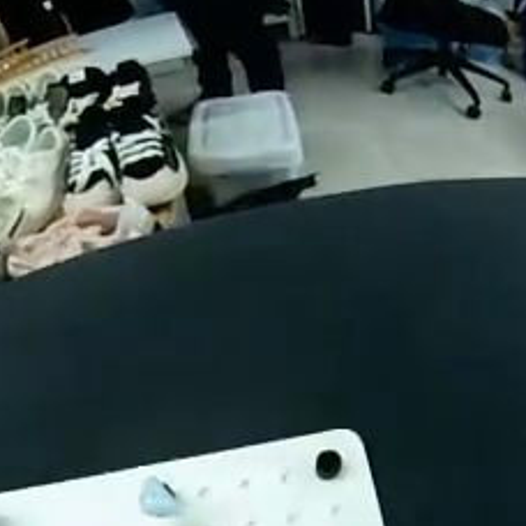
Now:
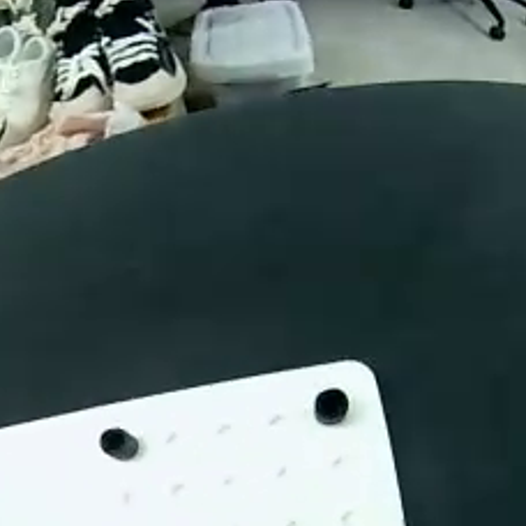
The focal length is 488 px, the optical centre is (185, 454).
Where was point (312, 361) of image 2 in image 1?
[312, 429]
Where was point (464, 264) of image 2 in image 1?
[434, 345]
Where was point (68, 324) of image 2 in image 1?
[108, 400]
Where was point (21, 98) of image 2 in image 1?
[37, 187]
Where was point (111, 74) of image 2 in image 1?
[121, 169]
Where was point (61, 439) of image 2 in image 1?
[104, 492]
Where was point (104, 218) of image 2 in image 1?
[137, 311]
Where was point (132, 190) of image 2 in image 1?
[160, 287]
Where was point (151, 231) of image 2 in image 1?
[177, 324]
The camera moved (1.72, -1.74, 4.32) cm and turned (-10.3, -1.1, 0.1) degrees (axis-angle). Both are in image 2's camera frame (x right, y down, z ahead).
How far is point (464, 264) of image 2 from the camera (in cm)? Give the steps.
Match in image 1: (434, 345)
Lens distortion: too large to triangulate
Depth: about 18.2 cm
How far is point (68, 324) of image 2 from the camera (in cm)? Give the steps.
Match in image 1: (108, 400)
Lens distortion: too large to triangulate
Depth: about 22.2 cm
